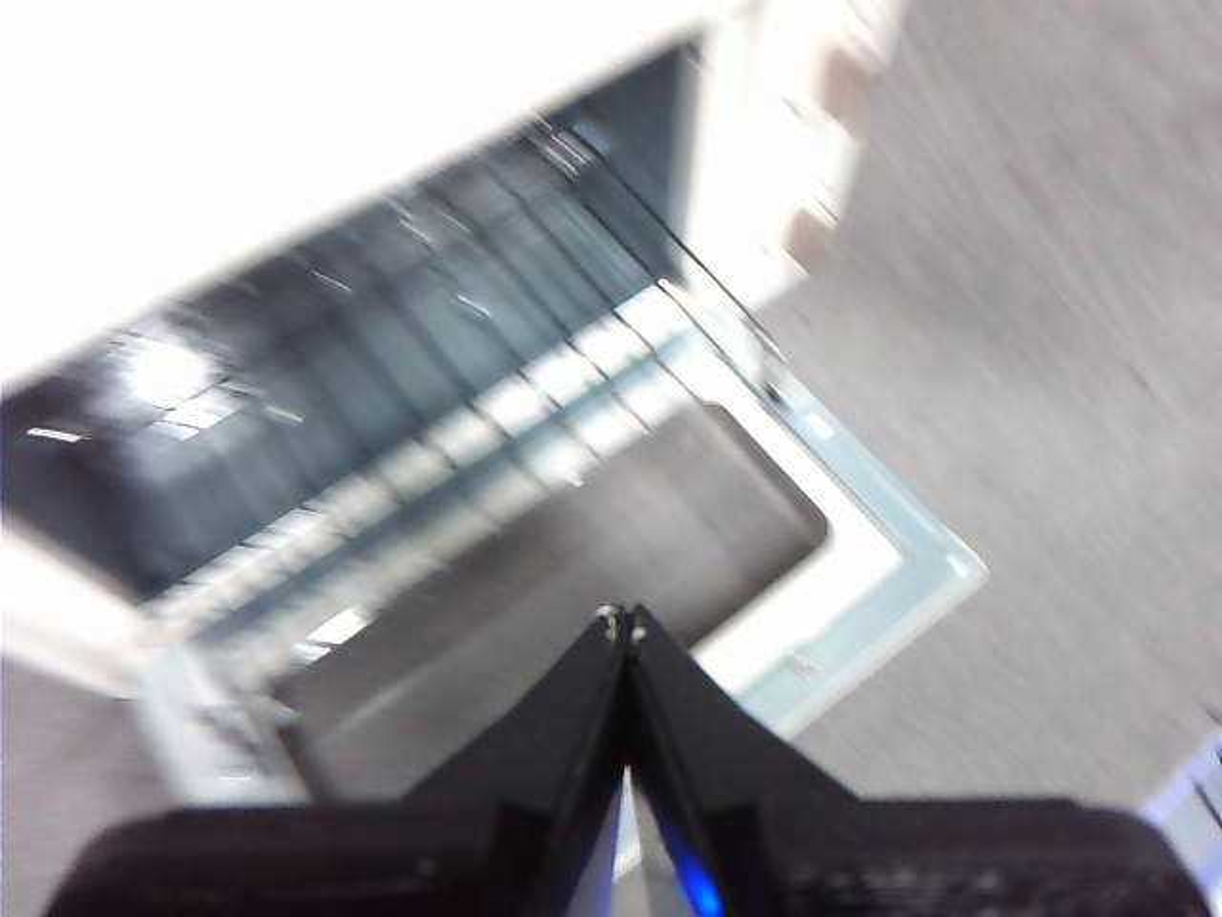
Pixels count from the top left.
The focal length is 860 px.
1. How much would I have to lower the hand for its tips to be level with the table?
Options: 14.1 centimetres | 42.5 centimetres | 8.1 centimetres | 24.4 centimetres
24.4 centimetres
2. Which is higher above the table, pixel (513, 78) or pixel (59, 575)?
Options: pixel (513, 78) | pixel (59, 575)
pixel (513, 78)
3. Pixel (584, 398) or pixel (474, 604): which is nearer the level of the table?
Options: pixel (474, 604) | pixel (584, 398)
pixel (474, 604)
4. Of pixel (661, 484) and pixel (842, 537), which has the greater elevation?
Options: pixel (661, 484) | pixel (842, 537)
pixel (842, 537)
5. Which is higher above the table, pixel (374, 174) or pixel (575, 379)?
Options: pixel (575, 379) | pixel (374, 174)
pixel (374, 174)
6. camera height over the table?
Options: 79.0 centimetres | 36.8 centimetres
36.8 centimetres
